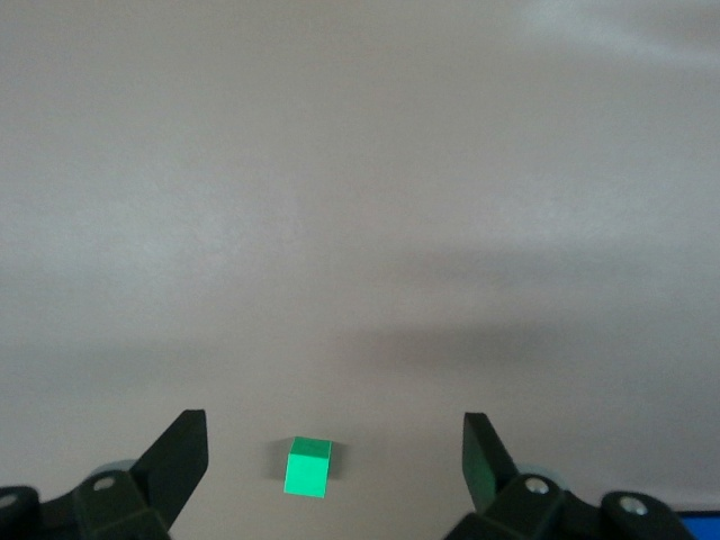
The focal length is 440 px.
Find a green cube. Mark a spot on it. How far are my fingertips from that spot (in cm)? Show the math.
Where the fingertips would meet: pixel (336, 439), depth ≈ 16.4 cm
Green cube: pixel (308, 460), depth ≈ 36.5 cm
Forward = object depth - fingertip depth = 36.5 - 16.4 = 20.1 cm
Right of the fingertips ≈ -3.6 cm
Down from the fingertips ≈ 9.4 cm
Distance = sqrt(forward^2 + right^2 + down^2) = sqrt(20.1^2 + (-3.6)^2 + 9.4^2) = 22.5 cm
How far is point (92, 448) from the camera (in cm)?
38.3
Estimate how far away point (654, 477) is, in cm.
41.0
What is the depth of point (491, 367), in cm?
39.9
